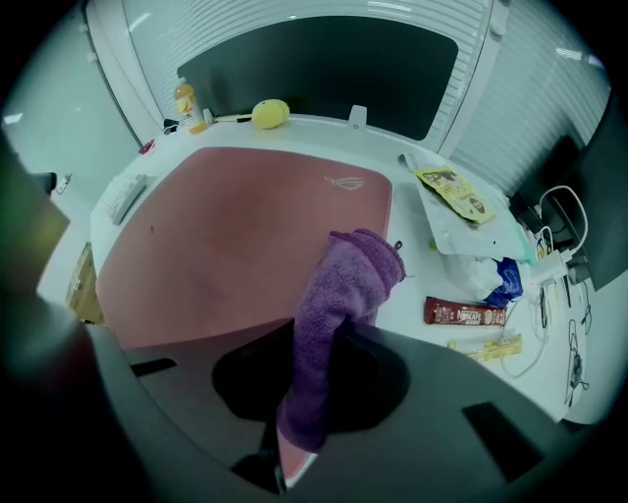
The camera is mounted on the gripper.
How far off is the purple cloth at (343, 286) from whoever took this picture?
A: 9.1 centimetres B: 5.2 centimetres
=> A
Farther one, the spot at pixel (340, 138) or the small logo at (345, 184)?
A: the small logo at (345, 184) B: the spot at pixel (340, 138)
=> B
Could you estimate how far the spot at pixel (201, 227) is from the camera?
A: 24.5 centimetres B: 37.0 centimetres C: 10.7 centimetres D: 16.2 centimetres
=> D
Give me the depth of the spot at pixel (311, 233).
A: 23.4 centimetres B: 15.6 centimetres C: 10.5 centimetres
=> B
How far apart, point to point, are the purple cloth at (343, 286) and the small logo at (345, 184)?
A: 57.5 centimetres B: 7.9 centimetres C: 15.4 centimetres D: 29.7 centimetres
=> C
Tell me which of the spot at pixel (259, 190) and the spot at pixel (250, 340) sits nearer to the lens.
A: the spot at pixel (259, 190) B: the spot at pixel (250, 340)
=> B
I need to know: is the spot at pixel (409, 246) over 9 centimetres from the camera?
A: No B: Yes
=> B
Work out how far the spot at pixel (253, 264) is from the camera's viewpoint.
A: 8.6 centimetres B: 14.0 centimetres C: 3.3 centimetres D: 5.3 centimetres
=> B
